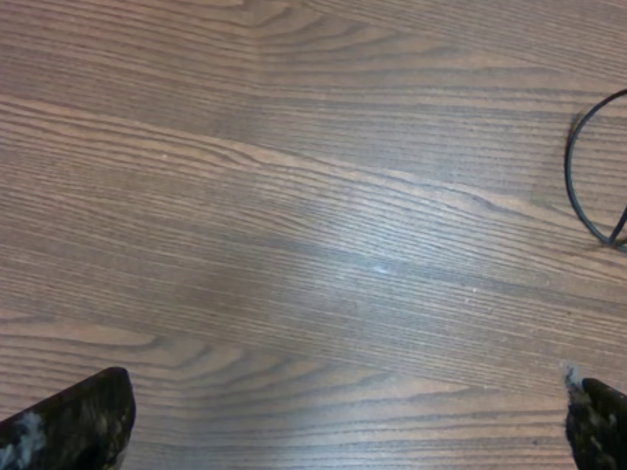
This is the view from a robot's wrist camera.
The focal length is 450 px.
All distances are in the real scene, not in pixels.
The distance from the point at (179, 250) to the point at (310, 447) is 19 centimetres.
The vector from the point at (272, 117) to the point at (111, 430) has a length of 31 centimetres.
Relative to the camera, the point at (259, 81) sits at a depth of 37 centimetres.
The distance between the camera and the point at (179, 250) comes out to 36 centimetres.
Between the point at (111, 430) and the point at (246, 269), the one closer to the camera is the point at (111, 430).
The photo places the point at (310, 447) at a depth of 35 centimetres.
